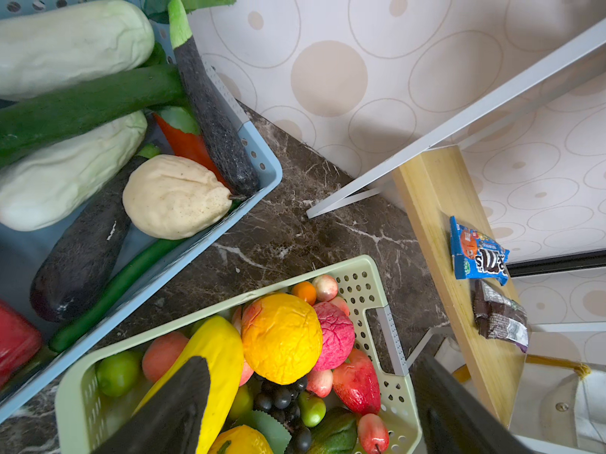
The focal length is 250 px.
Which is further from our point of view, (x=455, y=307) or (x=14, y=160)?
(x=455, y=307)

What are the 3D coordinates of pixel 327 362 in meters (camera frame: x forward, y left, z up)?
(0.275, -0.027, -0.138)

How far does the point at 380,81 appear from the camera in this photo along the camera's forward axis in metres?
0.339

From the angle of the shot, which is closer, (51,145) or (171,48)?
(51,145)

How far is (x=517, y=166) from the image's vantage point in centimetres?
42.7

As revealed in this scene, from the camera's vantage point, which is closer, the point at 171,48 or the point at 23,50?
the point at 23,50

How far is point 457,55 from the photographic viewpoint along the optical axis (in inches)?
11.72

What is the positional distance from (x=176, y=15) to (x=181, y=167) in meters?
0.121

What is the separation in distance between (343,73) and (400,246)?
32.2cm

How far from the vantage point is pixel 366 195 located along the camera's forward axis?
48.6cm

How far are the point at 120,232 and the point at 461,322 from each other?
332 millimetres

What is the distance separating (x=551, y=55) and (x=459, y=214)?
0.189m

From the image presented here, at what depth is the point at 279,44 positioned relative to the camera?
12.42 inches

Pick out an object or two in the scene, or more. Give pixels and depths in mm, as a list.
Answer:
- pale green slotted basket (390,338): 308 mm

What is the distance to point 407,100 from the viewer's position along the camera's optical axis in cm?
35.6

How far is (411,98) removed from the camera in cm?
35.4

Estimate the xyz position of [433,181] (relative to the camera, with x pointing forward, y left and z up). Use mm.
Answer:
(304, -160, 52)

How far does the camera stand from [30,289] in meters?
0.179
